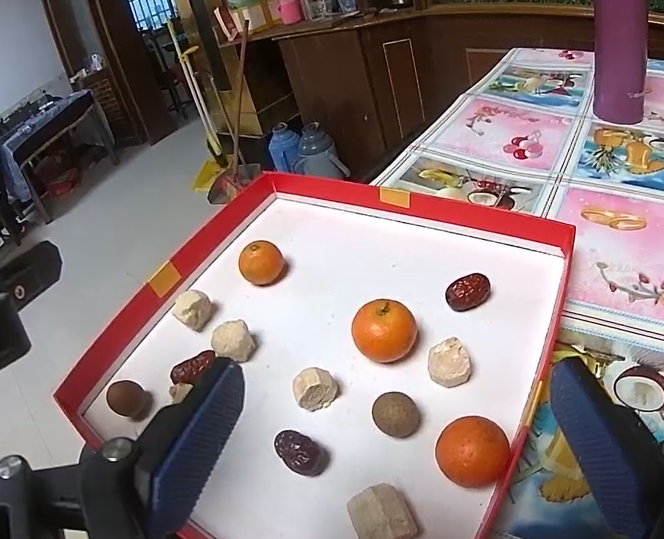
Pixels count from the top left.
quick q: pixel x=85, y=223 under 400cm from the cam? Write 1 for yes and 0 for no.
1
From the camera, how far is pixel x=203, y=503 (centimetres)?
19.7cm
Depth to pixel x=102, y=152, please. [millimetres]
3759mm
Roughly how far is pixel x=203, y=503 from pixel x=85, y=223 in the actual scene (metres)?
3.018m
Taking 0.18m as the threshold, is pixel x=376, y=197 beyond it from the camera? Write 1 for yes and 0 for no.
1
